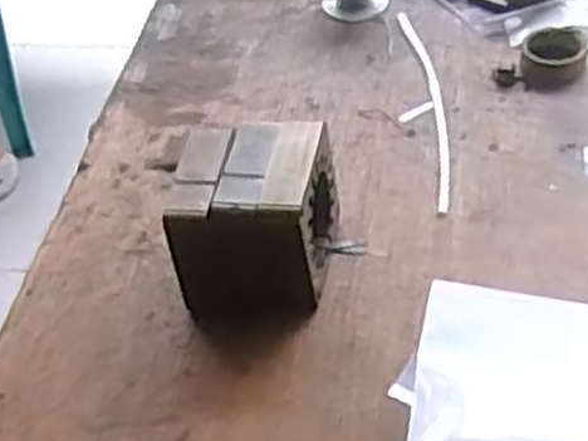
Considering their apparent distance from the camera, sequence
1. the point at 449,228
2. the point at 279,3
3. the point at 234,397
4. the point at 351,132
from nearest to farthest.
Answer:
the point at 234,397 → the point at 449,228 → the point at 351,132 → the point at 279,3

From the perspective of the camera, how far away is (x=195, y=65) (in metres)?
0.687

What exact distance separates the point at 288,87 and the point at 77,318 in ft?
0.755

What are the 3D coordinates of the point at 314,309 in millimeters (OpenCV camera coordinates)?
(11, 48, 508)

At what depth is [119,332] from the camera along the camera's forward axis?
0.515m

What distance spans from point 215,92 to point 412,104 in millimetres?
137

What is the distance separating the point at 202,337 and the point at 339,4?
323mm

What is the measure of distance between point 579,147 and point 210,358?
10.37 inches

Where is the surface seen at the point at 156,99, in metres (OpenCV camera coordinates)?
(-0.095, -0.083, 0.658)

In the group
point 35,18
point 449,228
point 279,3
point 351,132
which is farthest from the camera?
point 35,18

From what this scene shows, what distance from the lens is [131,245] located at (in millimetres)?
567

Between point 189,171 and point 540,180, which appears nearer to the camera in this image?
point 189,171

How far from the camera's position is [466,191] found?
0.565 meters

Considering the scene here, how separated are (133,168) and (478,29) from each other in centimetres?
27.0

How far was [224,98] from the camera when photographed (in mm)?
655

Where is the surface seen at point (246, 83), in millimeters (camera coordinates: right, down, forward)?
(-33, -95, 667)

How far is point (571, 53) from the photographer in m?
0.634

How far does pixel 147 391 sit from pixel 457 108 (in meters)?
0.279

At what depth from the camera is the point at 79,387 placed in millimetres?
489

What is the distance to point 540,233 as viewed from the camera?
1.762 ft

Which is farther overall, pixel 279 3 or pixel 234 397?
pixel 279 3

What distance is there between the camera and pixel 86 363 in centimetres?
50.0

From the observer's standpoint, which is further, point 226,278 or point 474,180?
point 474,180
